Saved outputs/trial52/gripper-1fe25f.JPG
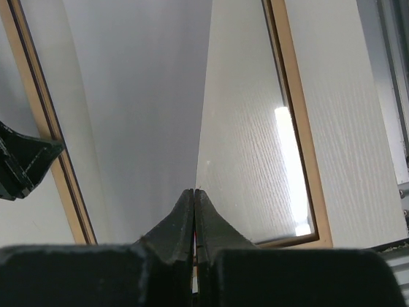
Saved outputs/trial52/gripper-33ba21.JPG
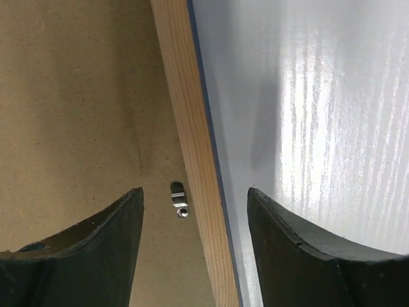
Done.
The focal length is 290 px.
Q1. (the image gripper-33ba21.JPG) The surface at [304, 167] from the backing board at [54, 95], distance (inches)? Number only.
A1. 5.5

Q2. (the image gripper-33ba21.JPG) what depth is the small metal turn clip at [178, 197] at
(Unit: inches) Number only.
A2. 6.5

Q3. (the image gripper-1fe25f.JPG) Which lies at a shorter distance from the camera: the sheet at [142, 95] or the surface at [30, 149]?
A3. surface at [30, 149]

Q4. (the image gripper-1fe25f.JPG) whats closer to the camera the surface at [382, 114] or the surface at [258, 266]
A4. surface at [258, 266]

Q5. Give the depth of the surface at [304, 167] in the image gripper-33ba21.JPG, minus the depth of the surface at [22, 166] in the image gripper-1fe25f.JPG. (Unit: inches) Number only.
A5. -5.5

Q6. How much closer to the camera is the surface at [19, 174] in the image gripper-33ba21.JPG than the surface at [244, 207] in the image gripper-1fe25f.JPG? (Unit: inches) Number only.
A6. 8.1

